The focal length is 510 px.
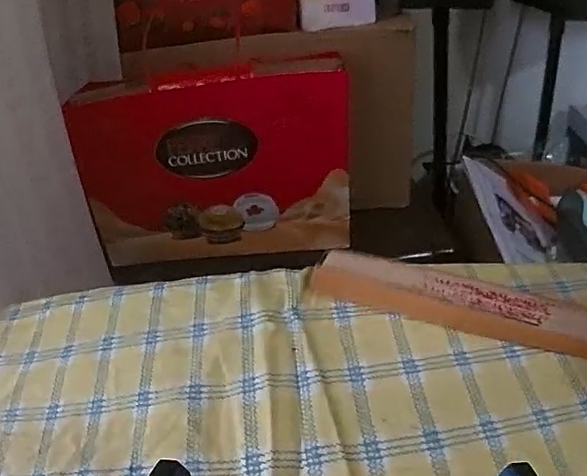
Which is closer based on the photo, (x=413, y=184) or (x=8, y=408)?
(x=8, y=408)

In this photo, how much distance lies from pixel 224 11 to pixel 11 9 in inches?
11.18

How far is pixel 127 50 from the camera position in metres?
0.603

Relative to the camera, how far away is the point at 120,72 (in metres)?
0.600

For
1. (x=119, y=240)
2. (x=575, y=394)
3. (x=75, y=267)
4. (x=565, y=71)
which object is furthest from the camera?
(x=565, y=71)

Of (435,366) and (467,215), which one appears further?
(467,215)

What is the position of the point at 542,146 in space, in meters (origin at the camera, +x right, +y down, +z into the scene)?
(0.487, -0.202, 0.922)

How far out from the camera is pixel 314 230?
2.112 ft

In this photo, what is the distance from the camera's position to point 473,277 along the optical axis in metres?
0.295

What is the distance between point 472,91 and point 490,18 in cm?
16.6

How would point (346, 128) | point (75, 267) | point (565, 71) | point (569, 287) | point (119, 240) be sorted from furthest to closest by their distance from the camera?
point (565, 71) > point (119, 240) > point (346, 128) > point (75, 267) > point (569, 287)

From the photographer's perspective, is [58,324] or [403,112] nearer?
[58,324]

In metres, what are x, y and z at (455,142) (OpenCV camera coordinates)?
(0.336, -0.211, 1.032)

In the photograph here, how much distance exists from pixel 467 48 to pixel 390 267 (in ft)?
2.714

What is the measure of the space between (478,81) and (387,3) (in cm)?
35.4

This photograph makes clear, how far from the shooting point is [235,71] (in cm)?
54.8

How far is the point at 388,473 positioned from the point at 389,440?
0.74 inches

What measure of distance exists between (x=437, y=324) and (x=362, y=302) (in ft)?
0.152

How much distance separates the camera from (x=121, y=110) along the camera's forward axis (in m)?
0.544

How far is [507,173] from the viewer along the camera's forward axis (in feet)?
2.212

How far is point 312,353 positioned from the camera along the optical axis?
271mm

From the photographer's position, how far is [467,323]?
10.63 inches

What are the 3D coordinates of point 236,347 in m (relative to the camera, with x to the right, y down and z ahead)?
(-0.033, 0.060, 0.279)
